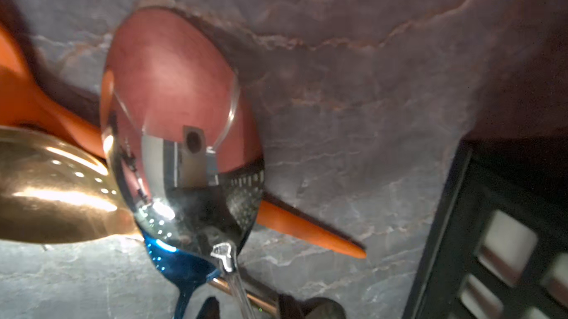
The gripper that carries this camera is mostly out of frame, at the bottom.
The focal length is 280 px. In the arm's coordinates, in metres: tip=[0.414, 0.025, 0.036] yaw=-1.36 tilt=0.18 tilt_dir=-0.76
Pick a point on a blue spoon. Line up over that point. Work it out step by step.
Blue spoon: pixel (177, 260)
Going straight down, the gripper lands at: (240, 262)
Offset right in the image ≈ -0.023 m
Offset up in the image ≈ 0.016 m
Image right, in the arm's axes = (cos(yaw), sin(yaw)) = (cos(-1.36), sin(-1.36)) = (0.209, -0.978)
Image up, in the arm's axes = (-sin(yaw), cos(yaw)) = (0.978, 0.209)
Move = offset right * image right + offset up * image up = -0.023 * (0.209, -0.978) + 0.016 * (0.978, 0.209) = (0.011, 0.026) m
Goal = tip + move = (0.414, 0.025) + (0.011, 0.026) = (0.425, 0.051) m
Length of the move = sqrt(0.011^2 + 0.026^2) = 0.028 m
Already lined up (within 0.02 m)? 0.028 >= 0.02, so no
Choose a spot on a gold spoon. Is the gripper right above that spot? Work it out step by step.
Gold spoon: pixel (5, 183)
Going straight down, the gripper lands at: (240, 262)
Offset right in the image ≈ -0.069 m
Offset up in the image ≈ 0.045 m
Image right, in the arm's axes = (cos(yaw), sin(yaw)) = (cos(-1.36), sin(-1.36)) = (0.209, -0.978)
Image up, in the arm's axes = (-sin(yaw), cos(yaw)) = (0.978, 0.209)
Move = offset right * image right + offset up * image up = -0.069 * (0.209, -0.978) + 0.045 * (0.978, 0.209) = (0.030, 0.077) m
Goal = tip + move = (0.414, 0.025) + (0.030, 0.077) = (0.444, 0.102) m
Length of the move = sqrt(0.030^2 + 0.077^2) = 0.083 m
Lined up (within 0.02 m)? 0.083 >= 0.02, so no
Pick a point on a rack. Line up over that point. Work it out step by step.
Rack: pixel (521, 278)
Going straight down, the gripper lands at: (240, 262)
Offset right in the image ≈ 0.088 m
Offset up in the image ≈ 0.014 m (as if seen from straight overhead; perspective puts the point's pixel below the landing spot)
Image right, in the arm's axes = (cos(yaw), sin(yaw)) = (cos(-1.36), sin(-1.36)) = (0.209, -0.978)
Image up, in the arm's axes = (-sin(yaw), cos(yaw)) = (0.978, 0.209)
Move = offset right * image right + offset up * image up = 0.088 * (0.209, -0.978) + 0.014 * (0.978, 0.209) = (0.032, -0.083) m
Goal = tip + move = (0.414, 0.025) + (0.032, -0.083) = (0.446, -0.058) m
Length of the move = sqrt(0.032^2 + (-0.083)^2) = 0.089 m
Already lined up (within 0.02 m)? 0.089 >= 0.02, so no
